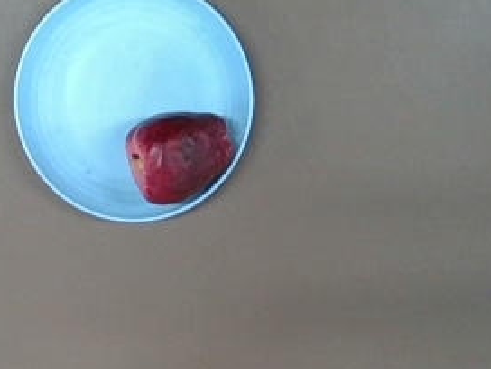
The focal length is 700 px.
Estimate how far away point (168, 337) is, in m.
0.644
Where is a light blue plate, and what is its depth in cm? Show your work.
Position in the image: (129, 51)
Edges: (15, 100), (251, 100)
Size in the image = 251 - 15 = 236 px
Physical size ≈ 19.6 cm
Distance from the camera = focal length × physical size / size in the image = 700 × 19.6 / 236 = 58.1 cm
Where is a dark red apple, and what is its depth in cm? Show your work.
Position in the image: (177, 151)
Edges: (131, 172), (228, 137)
Size in the image = √((228 - 131)² + (172 - 137)²) = 103 px
Physical size ≈ 8.4 cm
Distance from the camera = focal length × physical size / size in the image = 700 × 8.4 / 103 = 57.1 cm
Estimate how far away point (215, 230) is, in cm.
61.9
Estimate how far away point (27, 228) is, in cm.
62.6
